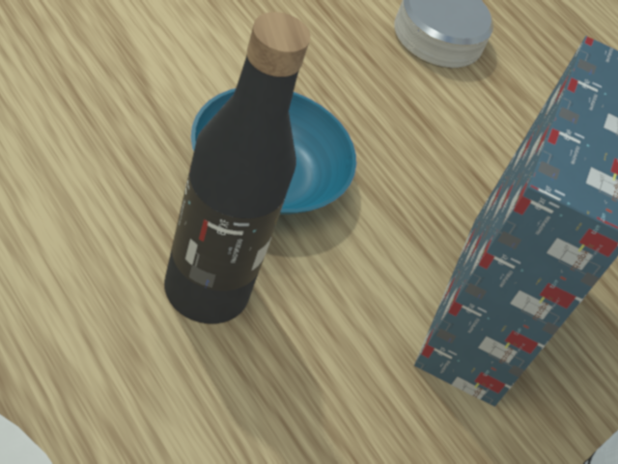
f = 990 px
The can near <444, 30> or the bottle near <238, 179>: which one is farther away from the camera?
can
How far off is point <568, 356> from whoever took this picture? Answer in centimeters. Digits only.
72.1
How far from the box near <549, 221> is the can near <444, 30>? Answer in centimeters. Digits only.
36.0
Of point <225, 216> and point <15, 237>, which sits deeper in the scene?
point <15, 237>
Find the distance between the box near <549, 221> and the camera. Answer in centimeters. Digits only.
54.7
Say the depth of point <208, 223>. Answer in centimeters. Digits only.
58.4
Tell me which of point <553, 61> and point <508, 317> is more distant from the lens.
point <553, 61>
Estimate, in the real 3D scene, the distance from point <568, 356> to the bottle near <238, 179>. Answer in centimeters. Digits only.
30.7
